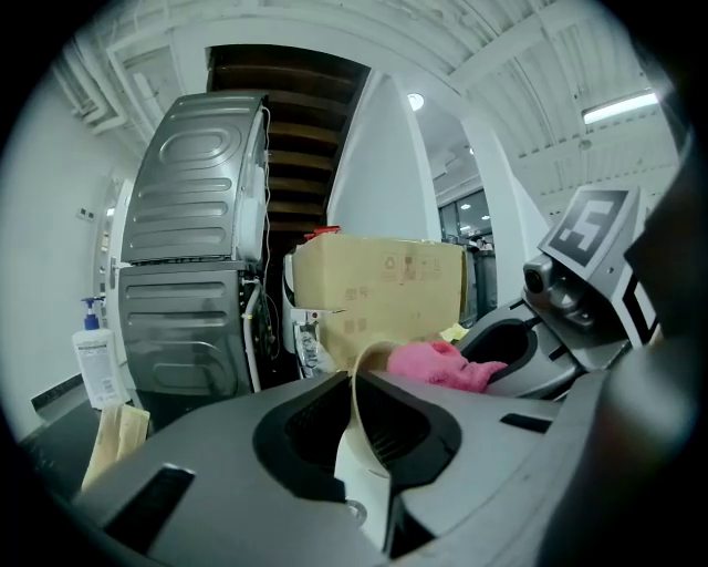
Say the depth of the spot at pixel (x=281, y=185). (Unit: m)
1.49 metres
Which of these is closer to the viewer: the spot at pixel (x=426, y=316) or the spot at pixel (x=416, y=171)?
the spot at pixel (x=426, y=316)
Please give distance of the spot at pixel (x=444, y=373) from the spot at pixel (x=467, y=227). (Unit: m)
5.12 metres
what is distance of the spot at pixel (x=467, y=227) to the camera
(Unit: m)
3.91 metres
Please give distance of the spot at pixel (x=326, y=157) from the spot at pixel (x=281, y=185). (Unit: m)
0.54 metres
